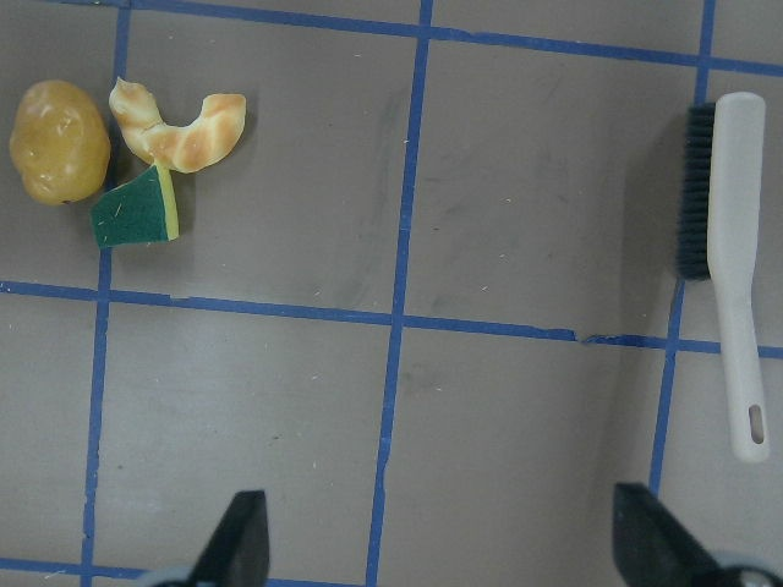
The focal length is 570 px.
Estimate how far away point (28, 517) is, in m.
0.479
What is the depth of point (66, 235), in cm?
46.6
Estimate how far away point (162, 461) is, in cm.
47.9
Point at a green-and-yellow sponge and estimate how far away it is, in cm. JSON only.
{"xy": [137, 210], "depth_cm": 43.6}
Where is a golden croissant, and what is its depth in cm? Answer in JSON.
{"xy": [186, 151], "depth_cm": 43.9}
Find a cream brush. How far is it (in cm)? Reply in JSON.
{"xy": [735, 245], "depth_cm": 43.4}
